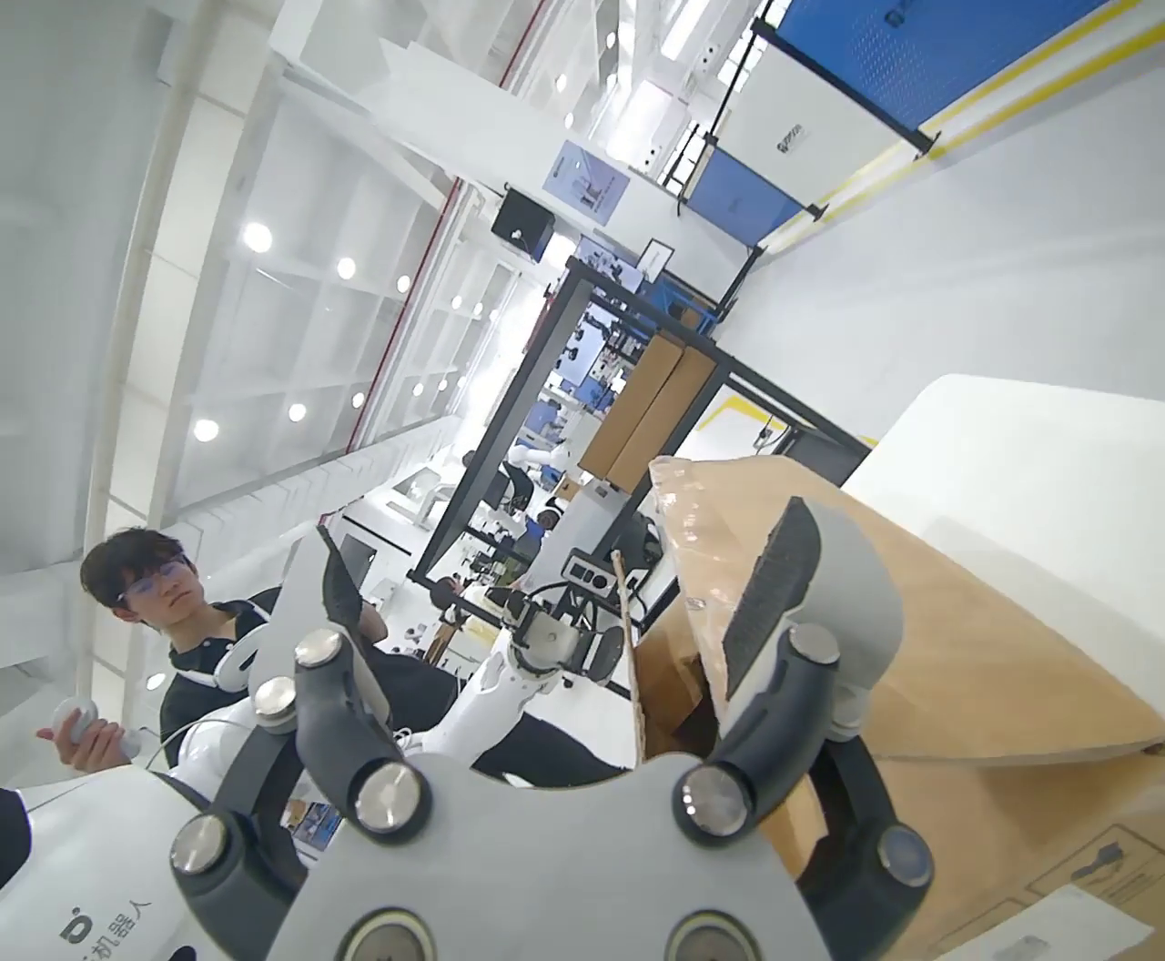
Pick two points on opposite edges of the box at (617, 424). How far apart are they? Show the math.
Real span ≈ 29.1 cm
Opposite edges: (588, 471), (670, 341)
Span in the image = √((670 - 588)² + (471 - 341)²) = 154 px
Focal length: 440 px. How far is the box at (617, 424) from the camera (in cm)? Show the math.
Depth = focal length · real span / span in the image = 440 · 29.1 / 154 = 83.1 cm
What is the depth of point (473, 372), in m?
5.613
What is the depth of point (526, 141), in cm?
323.9
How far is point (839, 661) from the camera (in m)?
0.077
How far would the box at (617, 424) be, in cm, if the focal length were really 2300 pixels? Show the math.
Depth = focal length · real span / span in the image = 2300 · 29.1 / 154 = 434.6 cm
